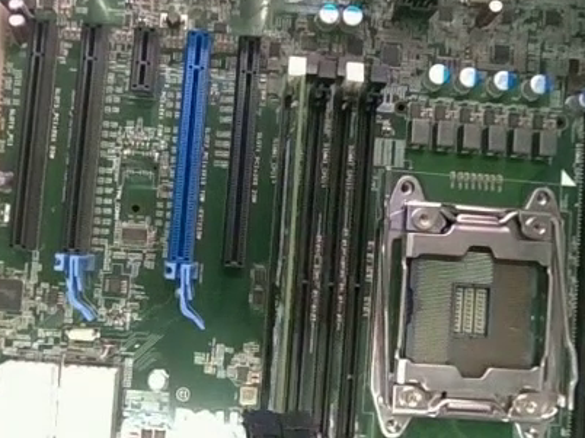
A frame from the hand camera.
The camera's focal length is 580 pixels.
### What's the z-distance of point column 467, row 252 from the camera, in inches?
9.1

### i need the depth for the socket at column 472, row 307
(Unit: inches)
9.1

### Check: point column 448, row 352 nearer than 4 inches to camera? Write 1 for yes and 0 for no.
0

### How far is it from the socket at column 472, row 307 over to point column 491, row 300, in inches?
0.3

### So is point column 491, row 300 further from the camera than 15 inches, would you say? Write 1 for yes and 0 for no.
0

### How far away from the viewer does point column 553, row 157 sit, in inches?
9.5

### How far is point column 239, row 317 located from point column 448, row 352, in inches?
3.3

